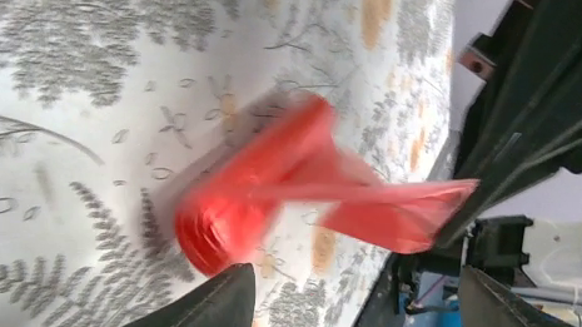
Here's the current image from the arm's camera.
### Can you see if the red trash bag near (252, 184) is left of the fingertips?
yes

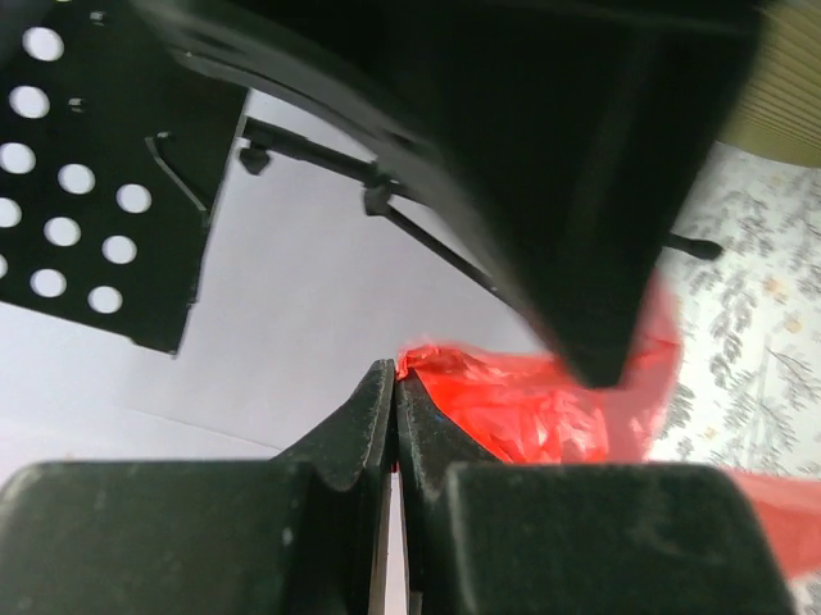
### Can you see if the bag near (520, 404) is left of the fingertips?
no

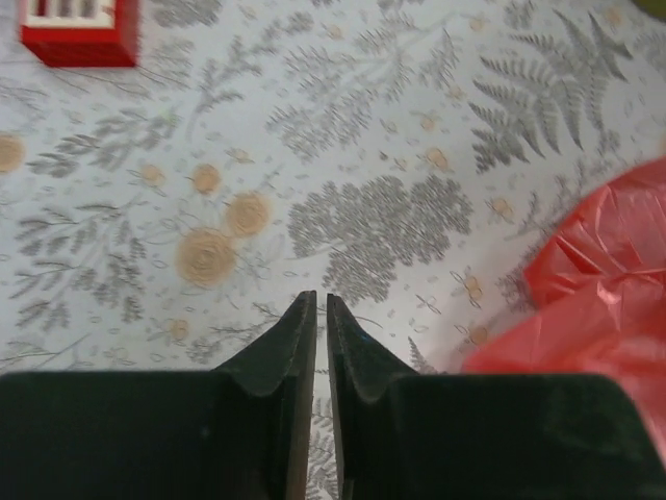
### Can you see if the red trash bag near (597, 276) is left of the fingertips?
no

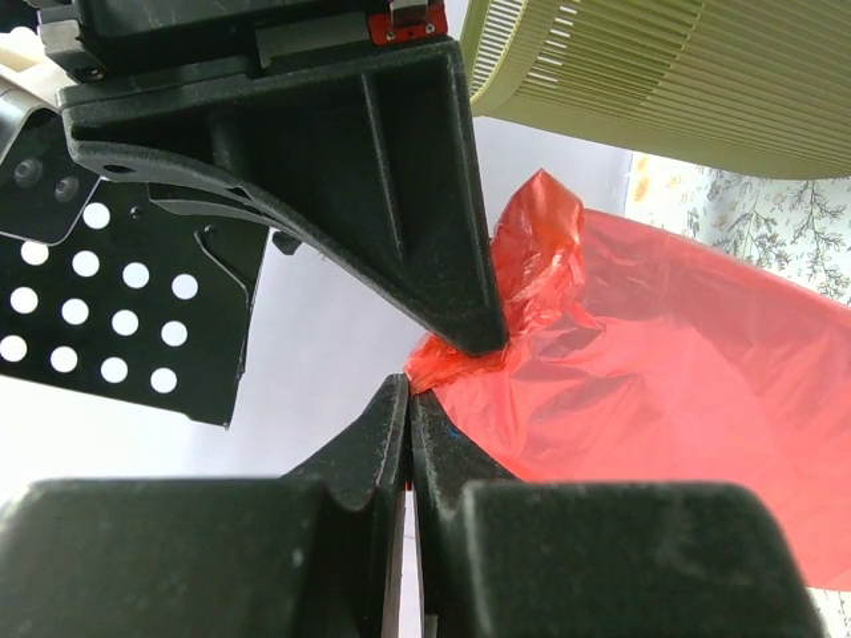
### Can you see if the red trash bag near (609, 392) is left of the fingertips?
no

